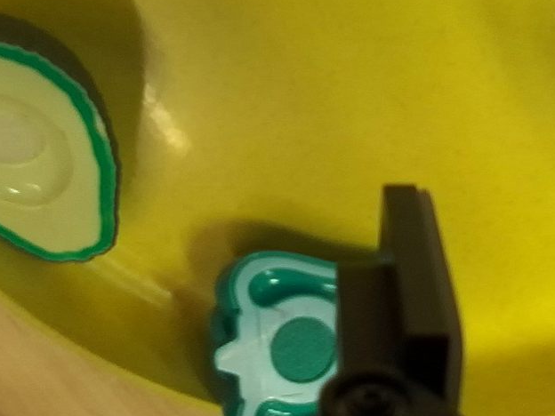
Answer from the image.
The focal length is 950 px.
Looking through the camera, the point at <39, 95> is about 7.6 inches away.
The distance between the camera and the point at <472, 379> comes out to 9.9 inches.
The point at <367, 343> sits 4.6 inches from the camera.
